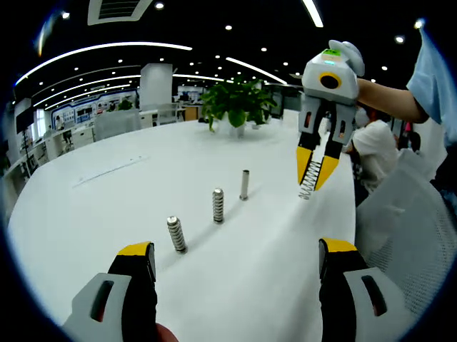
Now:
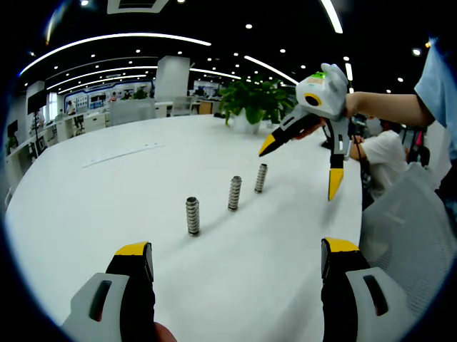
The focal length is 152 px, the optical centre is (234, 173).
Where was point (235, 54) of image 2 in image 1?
[217, 56]
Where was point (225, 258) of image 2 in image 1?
[213, 272]
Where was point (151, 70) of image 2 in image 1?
[134, 79]
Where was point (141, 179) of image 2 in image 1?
[127, 197]
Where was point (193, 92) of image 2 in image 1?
[178, 98]
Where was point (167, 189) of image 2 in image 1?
[153, 205]
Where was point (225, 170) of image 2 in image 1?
[210, 179]
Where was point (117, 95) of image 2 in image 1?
[103, 106]
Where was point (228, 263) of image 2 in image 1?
[217, 278]
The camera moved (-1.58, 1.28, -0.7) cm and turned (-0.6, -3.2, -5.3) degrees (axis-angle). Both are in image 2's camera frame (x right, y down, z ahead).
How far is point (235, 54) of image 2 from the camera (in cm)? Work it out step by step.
In image 1: (217, 56)
Lens distortion: too large to triangulate
Depth by eye ≈ 417.2 cm
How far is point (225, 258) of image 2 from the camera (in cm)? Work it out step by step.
In image 1: (213, 272)
Lens distortion: too large to triangulate
Depth by eye ≈ 16.1 cm
